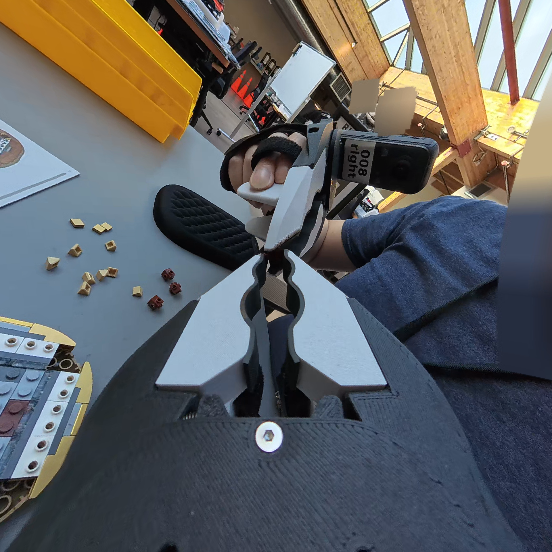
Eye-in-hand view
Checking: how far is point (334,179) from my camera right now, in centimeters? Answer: Looks like 22.8 centimeters.
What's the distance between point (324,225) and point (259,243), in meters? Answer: That's roughly 0.129 meters.
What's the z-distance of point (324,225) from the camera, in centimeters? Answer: Point (324,225) sits about 44.0 centimeters away.
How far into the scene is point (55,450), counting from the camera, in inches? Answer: Around 4.6 inches.
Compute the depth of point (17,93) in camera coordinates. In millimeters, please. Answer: Approximately 254 millimeters.
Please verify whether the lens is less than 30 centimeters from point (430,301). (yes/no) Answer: yes
